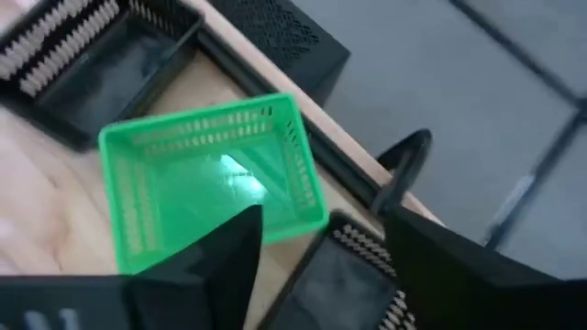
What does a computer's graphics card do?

It does the calculations needed to draw images and video on the screen.

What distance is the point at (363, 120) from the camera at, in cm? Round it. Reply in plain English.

By my estimate, the point at (363, 120) is 113 cm from the camera.

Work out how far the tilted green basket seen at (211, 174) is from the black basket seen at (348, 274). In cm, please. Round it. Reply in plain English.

The estimated distance from the black basket seen at (348, 274) to the tilted green basket seen at (211, 174) is 16 cm.

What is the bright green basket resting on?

A light wooden surface

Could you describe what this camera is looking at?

The camera looks down at a light wooden surface holding a few plastic baskets with slotted sides, one of them bright green and the others black. Dark, blurry gripper parts fill the bottom of the view, and a grey floor with dark lines shows at the upper right.

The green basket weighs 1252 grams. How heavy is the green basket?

1252 grams

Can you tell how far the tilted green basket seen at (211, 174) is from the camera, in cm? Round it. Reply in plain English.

Measured from the camera, the tilted green basket seen at (211, 174) is 28 cm away.

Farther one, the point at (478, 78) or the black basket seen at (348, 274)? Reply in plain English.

Of the point at (478, 78) and the black basket seen at (348, 274), the one farther from the camera is the point at (478, 78).

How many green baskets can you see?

Just one

